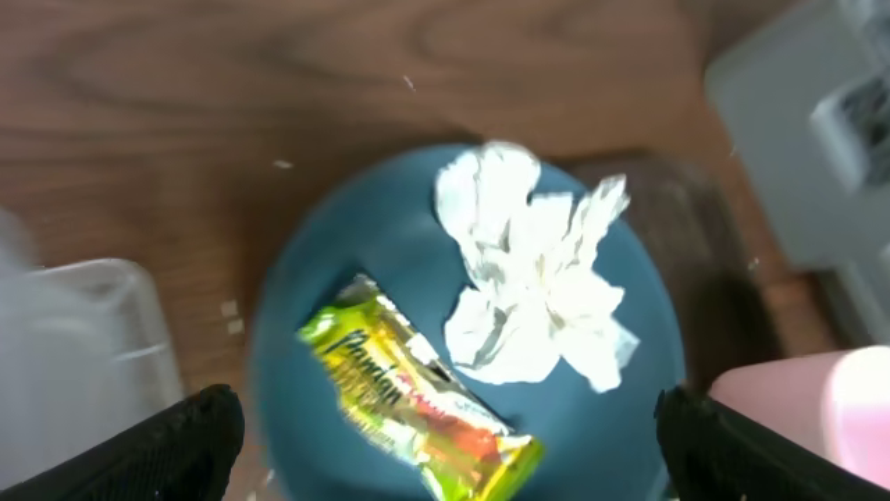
> How far would my fingertips travel in a straight line to get to the dark blue plate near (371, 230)? A rough figure will do.
15 cm
> In a straight line, how far is the wrapper from the fingertips? A rough figure will do.
12 cm
> how much left or right till im lined up with the white tissue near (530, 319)
A rough figure will do.
right: 4 cm
> In this picture, how far from the camera is the white tissue? A rough figure will do.
23 cm
